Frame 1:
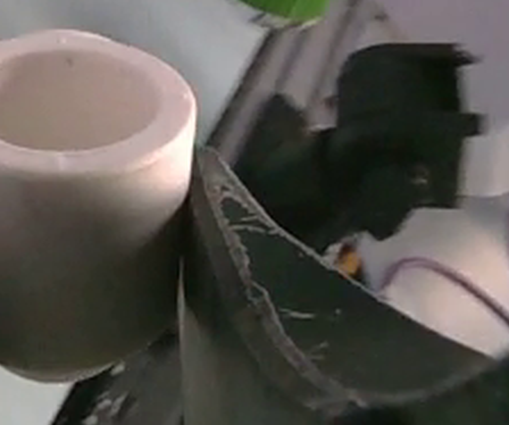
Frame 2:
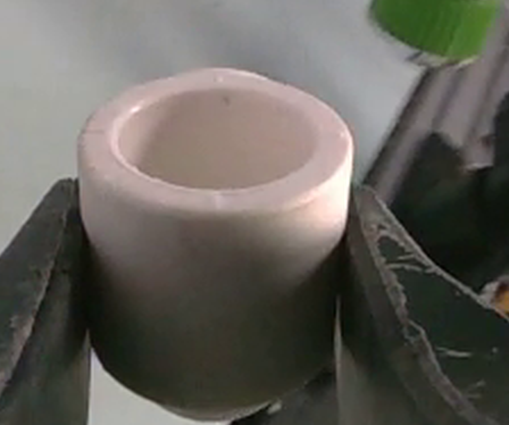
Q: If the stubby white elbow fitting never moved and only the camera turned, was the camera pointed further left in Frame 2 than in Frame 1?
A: yes
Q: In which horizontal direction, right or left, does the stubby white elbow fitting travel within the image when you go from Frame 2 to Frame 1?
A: left
